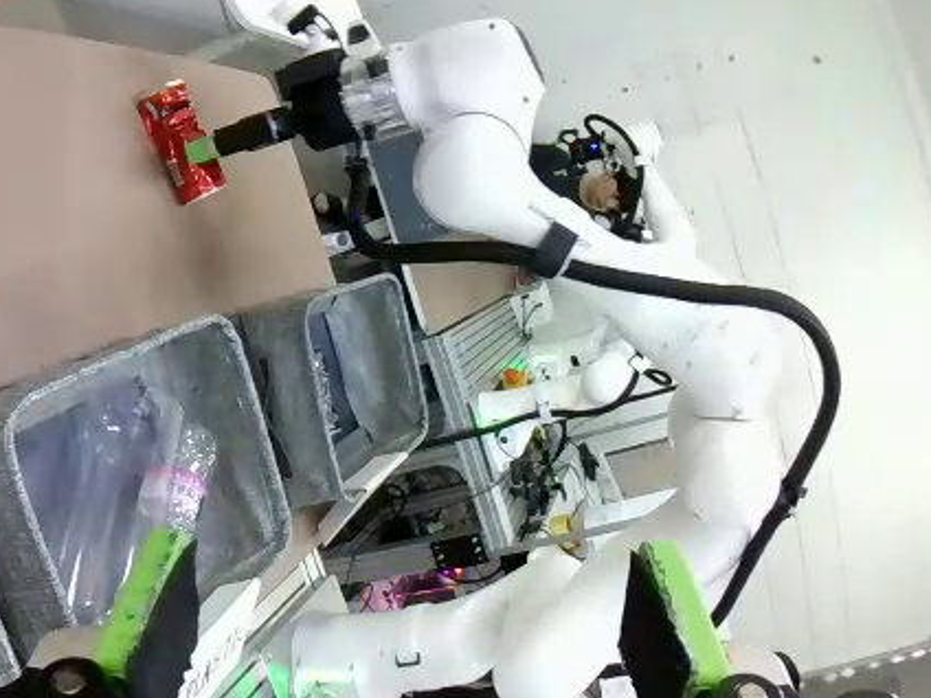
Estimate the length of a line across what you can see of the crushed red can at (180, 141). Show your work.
Actual span ≈ 5.6 cm
Opposite edges: (157, 152), (206, 131)
Span in pixels = sqrt((206 - 157)^2 + (152 - 131)^2) = 53 px
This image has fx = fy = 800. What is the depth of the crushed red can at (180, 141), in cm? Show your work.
Distance = focal length * actual span / span in pixels = 800 * 5.6 / 53 = 84.5 cm
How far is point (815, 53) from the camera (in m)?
3.032
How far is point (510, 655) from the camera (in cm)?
88.5
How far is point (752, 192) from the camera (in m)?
3.319
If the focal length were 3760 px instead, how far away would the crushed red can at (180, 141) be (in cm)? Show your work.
Distance = focal length * actual span / span in pixels = 3760 * 5.6 / 53 = 397.3 cm
